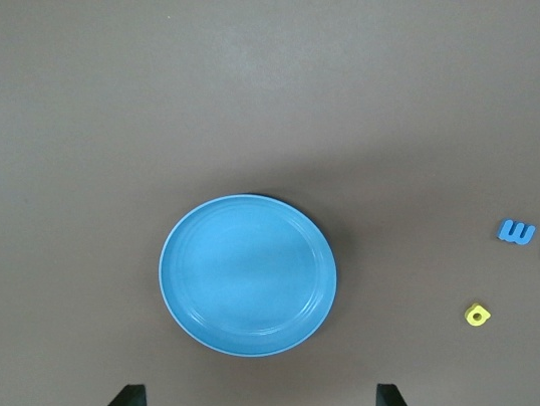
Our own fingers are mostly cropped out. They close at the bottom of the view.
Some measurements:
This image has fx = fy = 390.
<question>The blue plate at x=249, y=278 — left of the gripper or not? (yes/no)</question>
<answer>Yes</answer>
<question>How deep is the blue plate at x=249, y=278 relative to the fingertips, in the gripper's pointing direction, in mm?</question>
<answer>Approx. 288 mm</answer>
